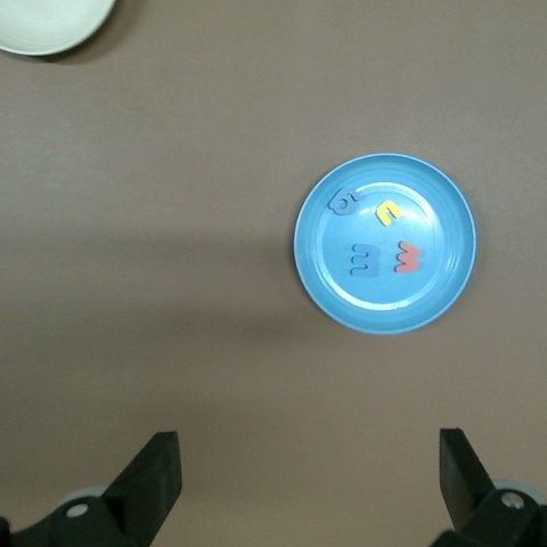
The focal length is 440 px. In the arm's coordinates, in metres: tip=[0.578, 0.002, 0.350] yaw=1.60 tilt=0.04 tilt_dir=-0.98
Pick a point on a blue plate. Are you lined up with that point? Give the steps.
Blue plate: pixel (386, 234)
Where the gripper would land: (338, 285)
Error right in the picture ~ 0.055 m
Error up in the picture ~ 0.057 m
Picture right, in the arm's axes = (cos(yaw), sin(yaw)) = (cos(1.60), sin(1.60)) = (-0.029, 1.000)
Picture up, in the arm's axes = (-sin(yaw), cos(yaw)) = (-1.000, -0.029)
Move = error right * picture right + error up * picture up = 0.055 * (-0.029, 1.000) + 0.057 * (-1.000, -0.029) = (-0.059, 0.053) m
New position = tip + move = (0.578, 0.002) + (-0.059, 0.053) = (0.519, 0.055) m
Distance to move = sqrt((-0.059)**2 + 0.053**2) = 0.079 m
Lined up (within 0.02 m)? 0.079 >= 0.02, so no
